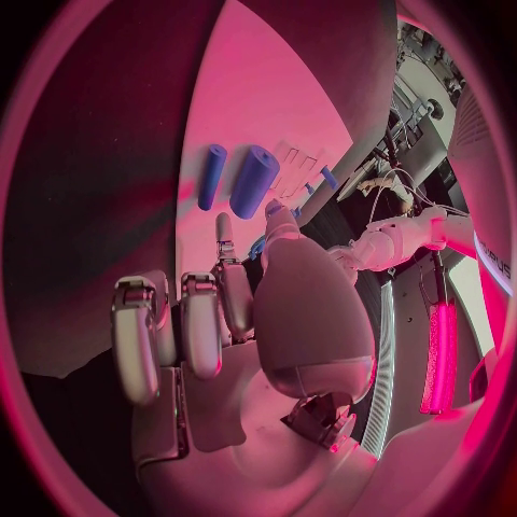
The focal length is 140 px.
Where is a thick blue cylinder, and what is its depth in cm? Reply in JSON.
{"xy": [259, 169], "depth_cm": 11.6}
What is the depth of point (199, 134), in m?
0.082
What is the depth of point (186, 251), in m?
0.188
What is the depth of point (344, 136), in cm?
21.3
